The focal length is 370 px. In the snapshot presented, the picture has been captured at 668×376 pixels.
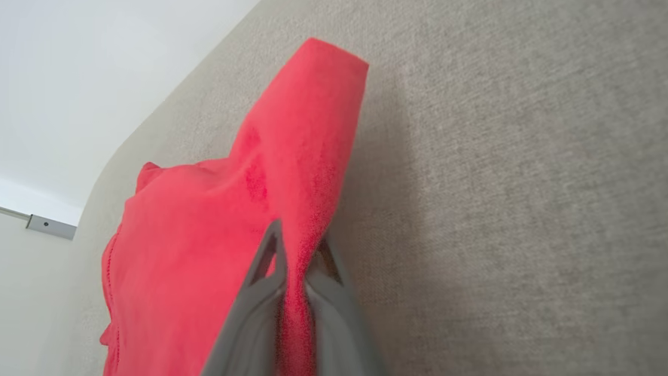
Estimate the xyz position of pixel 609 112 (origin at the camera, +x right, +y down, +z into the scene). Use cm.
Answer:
(7.0, -1.9, 9.9)

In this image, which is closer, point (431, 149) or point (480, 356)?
point (480, 356)

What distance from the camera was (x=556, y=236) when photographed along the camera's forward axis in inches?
3.77

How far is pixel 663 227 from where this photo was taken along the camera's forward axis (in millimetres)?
83

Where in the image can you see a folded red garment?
[205, 275]

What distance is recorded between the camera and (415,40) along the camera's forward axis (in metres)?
0.163

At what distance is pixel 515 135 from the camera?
0.374 ft

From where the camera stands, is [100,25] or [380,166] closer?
[380,166]

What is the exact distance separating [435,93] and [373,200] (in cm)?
4.5

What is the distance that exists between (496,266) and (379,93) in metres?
0.092

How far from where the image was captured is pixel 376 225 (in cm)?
13.7

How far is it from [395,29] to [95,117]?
707 millimetres

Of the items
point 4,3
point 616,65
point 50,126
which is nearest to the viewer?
point 616,65

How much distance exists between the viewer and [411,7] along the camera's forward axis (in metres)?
0.175

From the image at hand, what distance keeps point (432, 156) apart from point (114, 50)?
2.003 ft

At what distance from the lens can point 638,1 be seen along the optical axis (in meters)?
0.105

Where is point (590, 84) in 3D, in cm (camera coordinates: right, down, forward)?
(6.8, -2.7, 10.5)

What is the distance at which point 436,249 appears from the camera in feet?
0.383
